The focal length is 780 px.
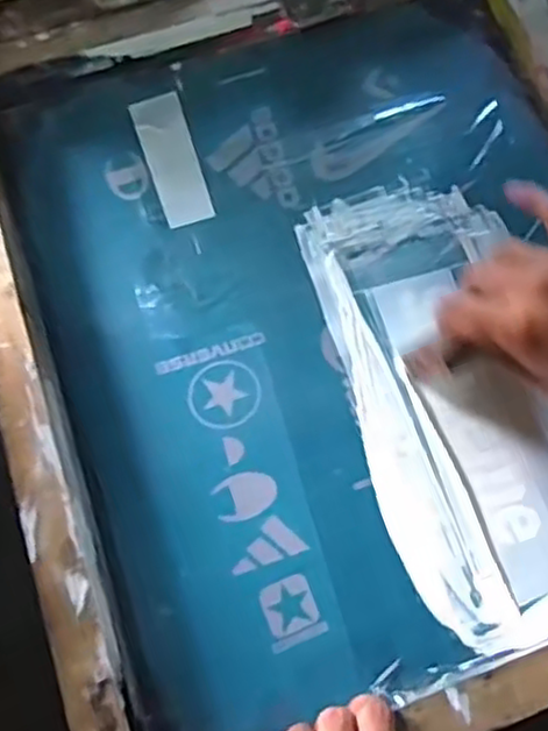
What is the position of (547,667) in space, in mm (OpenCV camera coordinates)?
(150, 165, 407)

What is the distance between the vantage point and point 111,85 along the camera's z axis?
61.1cm

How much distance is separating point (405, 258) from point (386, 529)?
7.45 inches

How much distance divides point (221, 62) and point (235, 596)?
0.395 meters

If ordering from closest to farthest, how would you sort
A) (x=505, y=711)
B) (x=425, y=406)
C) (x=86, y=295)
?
(x=505, y=711)
(x=425, y=406)
(x=86, y=295)

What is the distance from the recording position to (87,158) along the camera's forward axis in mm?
597

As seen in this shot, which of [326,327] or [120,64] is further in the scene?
[120,64]

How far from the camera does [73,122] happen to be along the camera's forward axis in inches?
23.84

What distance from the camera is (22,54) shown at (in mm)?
598

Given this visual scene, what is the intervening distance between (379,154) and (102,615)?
1.201ft

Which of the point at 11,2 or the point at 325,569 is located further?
the point at 11,2

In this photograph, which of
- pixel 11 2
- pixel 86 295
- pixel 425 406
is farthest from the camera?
pixel 11 2

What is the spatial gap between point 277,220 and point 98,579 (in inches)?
10.49

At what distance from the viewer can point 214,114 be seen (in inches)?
23.69

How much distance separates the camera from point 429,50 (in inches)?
23.77

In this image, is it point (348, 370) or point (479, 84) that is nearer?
point (348, 370)

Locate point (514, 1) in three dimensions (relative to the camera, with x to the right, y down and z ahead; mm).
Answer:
(181, -271, 564)

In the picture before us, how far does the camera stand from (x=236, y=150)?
590mm

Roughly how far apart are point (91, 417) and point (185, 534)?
10.0 cm

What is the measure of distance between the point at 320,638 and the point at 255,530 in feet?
0.251

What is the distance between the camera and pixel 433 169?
1.857ft

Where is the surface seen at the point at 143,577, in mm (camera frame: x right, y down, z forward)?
(-76, 130, 493)

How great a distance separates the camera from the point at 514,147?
55.7 centimetres
